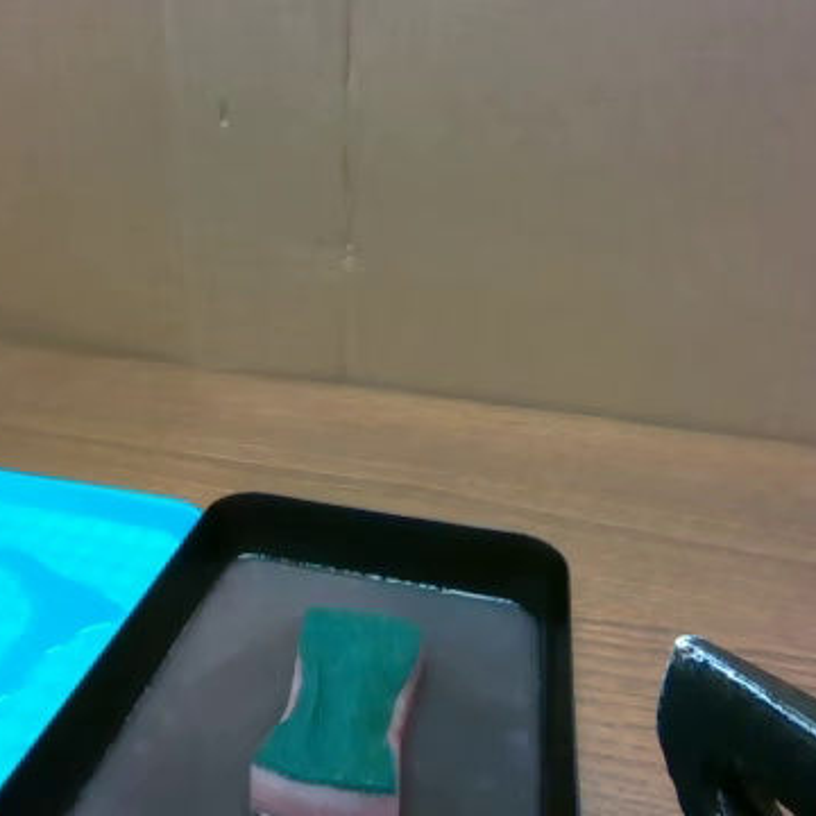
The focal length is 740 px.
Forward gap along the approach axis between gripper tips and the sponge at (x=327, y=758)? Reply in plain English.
The sponge at (x=327, y=758) is 11.5 cm ahead.
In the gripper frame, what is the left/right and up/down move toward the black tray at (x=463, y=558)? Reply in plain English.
You'd move 8.1 cm right and 16.0 cm down.
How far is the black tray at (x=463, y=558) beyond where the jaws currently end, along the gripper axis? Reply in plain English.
Approximately 24.3 cm.
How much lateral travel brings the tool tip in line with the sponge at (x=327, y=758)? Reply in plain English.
For the sponge at (x=327, y=758): 0.8 cm right.
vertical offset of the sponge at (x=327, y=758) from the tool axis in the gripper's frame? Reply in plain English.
Go 15.4 cm down.
